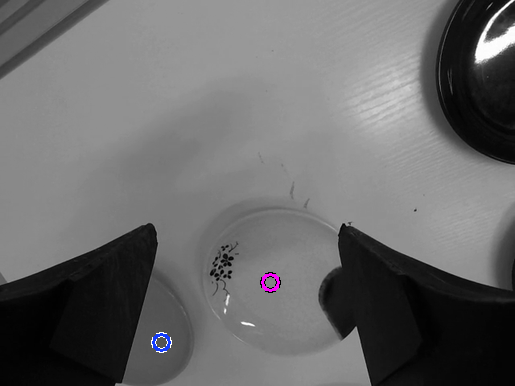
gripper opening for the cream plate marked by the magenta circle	0.11 metres
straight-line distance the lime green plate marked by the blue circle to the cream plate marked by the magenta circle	0.14 metres
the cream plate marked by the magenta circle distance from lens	0.30 metres
